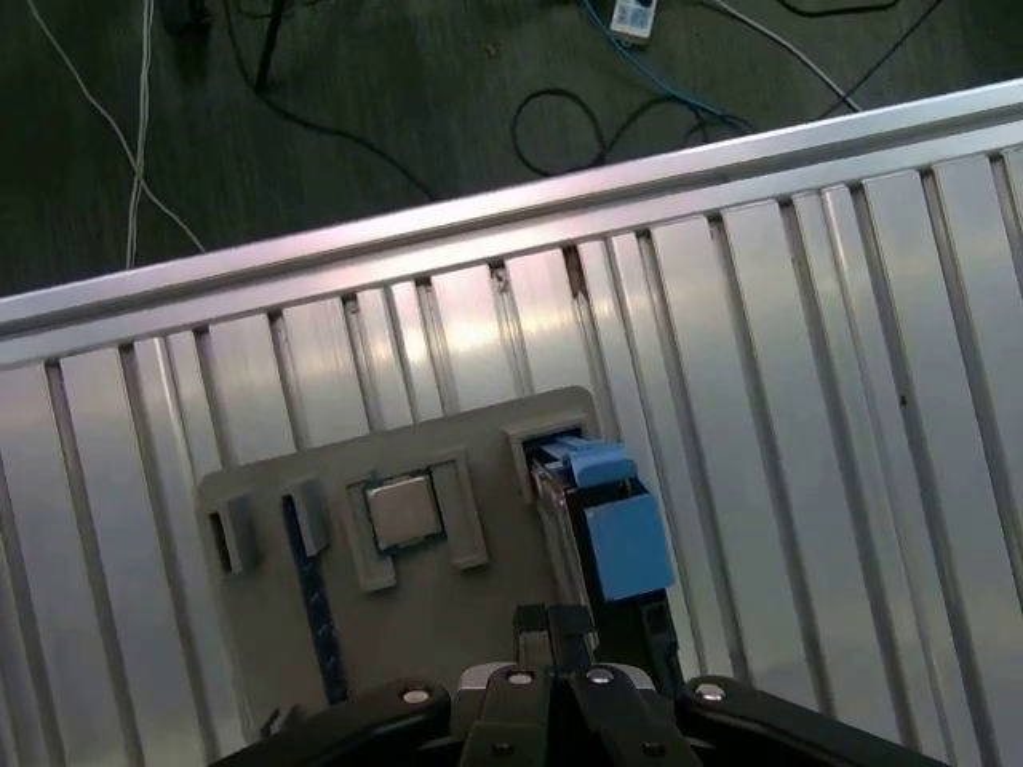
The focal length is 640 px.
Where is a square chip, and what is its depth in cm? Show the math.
Pixel: (400, 510)
Endpoints: (395, 477), (412, 546)
Size in pixels = √((412 − 395)² + (546 − 477)²) = 71 px
Physical size ≈ 3.5 cm
Depth = focal length × physical size / size in pixels = 640 × 3.5 / 71 = 31.5 cm
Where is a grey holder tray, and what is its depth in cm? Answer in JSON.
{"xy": [438, 633], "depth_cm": 32.1}
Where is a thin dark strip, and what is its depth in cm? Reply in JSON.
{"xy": [320, 617], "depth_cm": 30.6}
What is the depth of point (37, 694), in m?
0.327
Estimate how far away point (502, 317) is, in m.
0.342
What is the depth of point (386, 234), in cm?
33.5
